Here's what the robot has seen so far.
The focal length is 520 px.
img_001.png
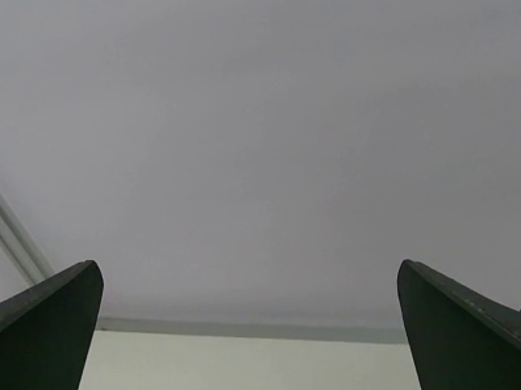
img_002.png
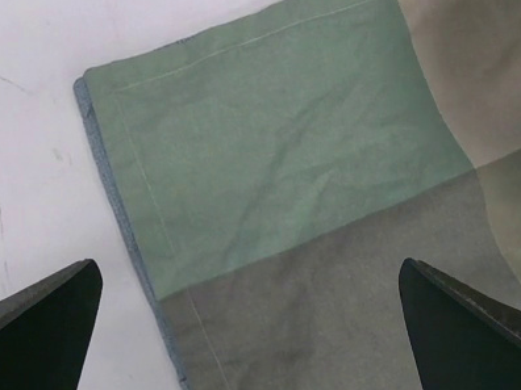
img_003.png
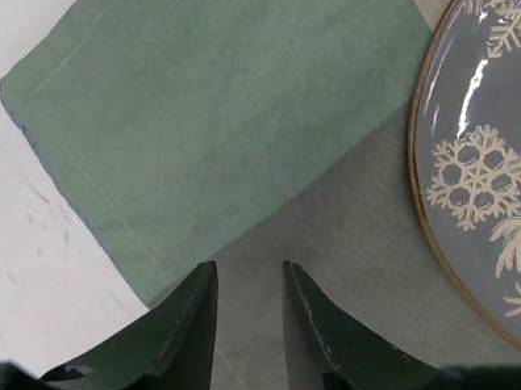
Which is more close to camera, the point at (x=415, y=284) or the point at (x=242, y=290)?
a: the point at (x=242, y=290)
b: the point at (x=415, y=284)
b
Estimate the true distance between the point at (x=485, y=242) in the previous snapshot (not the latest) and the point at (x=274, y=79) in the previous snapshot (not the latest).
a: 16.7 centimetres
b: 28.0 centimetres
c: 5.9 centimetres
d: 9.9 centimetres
a
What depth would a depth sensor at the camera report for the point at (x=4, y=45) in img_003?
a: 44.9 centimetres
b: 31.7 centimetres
b
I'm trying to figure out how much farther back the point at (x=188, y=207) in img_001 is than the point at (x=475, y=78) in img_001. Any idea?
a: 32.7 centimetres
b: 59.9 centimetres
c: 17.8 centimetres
c
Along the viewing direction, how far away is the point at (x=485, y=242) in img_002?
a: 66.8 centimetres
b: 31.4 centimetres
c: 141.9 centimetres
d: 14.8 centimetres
b
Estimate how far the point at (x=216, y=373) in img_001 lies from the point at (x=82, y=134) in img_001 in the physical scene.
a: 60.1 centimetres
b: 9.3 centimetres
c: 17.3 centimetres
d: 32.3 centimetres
d
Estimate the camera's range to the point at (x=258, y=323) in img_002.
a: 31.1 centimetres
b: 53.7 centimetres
a
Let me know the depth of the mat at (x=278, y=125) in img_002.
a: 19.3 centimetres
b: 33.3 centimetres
b
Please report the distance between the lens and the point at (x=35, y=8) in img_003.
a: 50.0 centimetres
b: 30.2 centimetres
b
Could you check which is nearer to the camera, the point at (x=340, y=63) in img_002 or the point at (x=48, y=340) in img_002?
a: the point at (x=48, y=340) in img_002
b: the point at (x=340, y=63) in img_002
a
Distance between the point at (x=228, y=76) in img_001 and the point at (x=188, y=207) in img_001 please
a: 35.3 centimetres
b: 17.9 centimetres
b
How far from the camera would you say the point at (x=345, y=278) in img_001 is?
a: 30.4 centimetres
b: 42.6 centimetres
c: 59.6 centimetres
c
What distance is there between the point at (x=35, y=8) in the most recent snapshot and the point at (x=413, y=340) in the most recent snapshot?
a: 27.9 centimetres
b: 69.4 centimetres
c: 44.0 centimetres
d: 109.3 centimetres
a
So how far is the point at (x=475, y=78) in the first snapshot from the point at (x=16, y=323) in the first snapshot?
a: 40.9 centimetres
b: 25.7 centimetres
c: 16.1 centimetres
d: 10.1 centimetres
a
